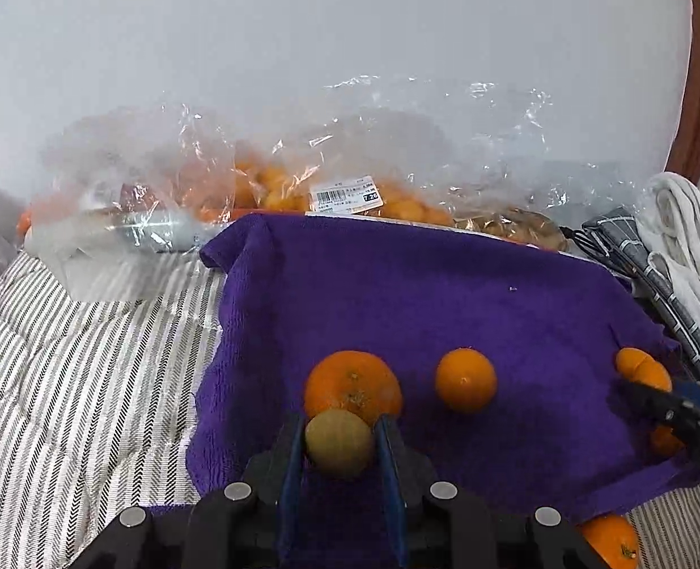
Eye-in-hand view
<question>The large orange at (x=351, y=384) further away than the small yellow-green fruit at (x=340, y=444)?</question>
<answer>Yes.</answer>
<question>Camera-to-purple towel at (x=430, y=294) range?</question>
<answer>It's 9.4 inches away.</answer>
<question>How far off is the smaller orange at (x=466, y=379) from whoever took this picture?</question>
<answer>About 5.9 inches from the camera.</answer>
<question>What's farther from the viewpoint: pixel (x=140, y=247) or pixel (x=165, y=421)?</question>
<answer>Pixel (x=140, y=247), it's more distant.</answer>
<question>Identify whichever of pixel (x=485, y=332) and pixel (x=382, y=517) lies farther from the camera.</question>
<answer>Pixel (x=485, y=332) is the farther one.</answer>
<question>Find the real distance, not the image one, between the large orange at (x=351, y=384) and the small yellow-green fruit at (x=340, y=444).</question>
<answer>About 1.3 inches.</answer>
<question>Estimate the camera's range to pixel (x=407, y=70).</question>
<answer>Around 12.3 inches.</answer>
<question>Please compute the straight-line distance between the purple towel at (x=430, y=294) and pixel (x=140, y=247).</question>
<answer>Roughly 8.3 inches in a straight line.</answer>
